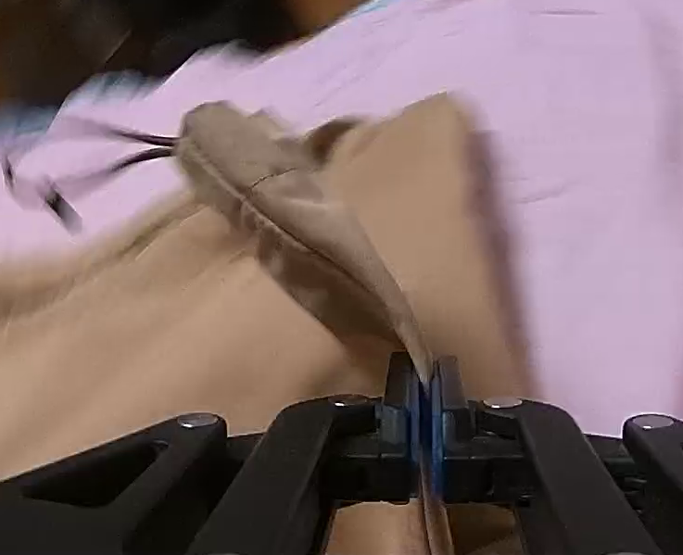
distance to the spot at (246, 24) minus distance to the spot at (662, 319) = 31 in
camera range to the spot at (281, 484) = 3 in
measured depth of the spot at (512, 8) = 20 in
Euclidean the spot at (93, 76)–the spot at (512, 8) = 36 in
